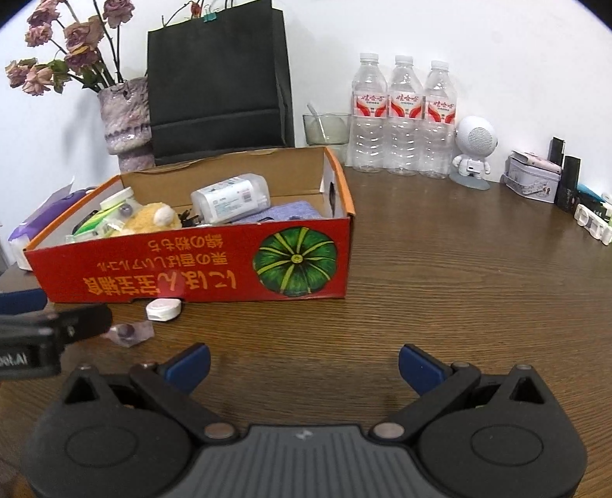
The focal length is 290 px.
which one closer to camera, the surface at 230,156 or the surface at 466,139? The surface at 230,156
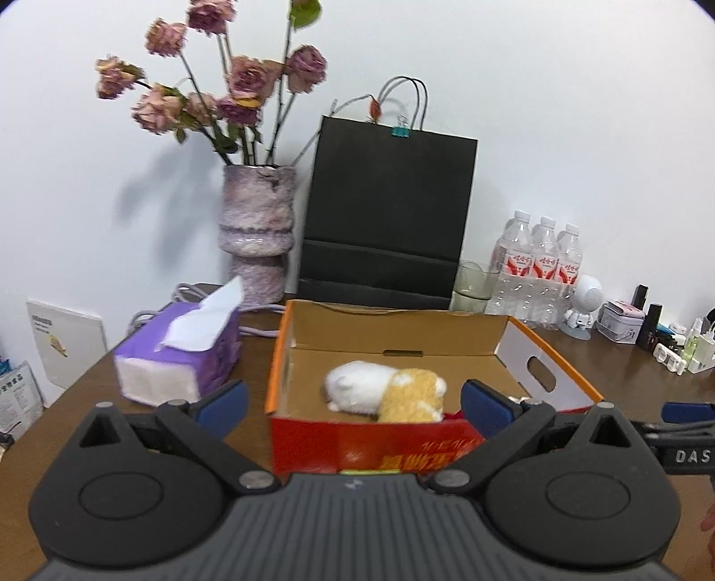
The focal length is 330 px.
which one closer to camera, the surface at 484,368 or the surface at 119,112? The surface at 484,368
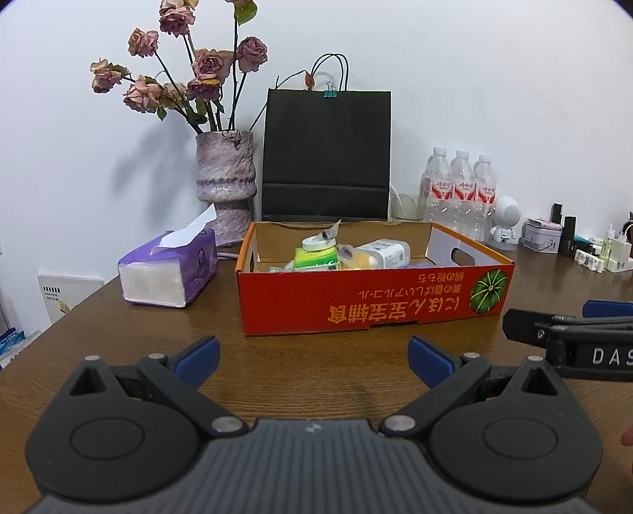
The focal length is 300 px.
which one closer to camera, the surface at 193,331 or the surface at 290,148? The surface at 193,331
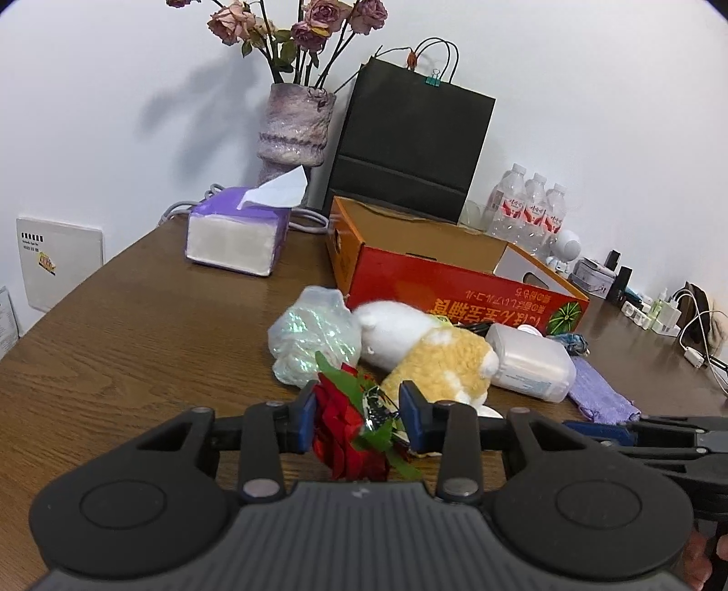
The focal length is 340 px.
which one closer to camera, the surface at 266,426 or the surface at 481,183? The surface at 266,426
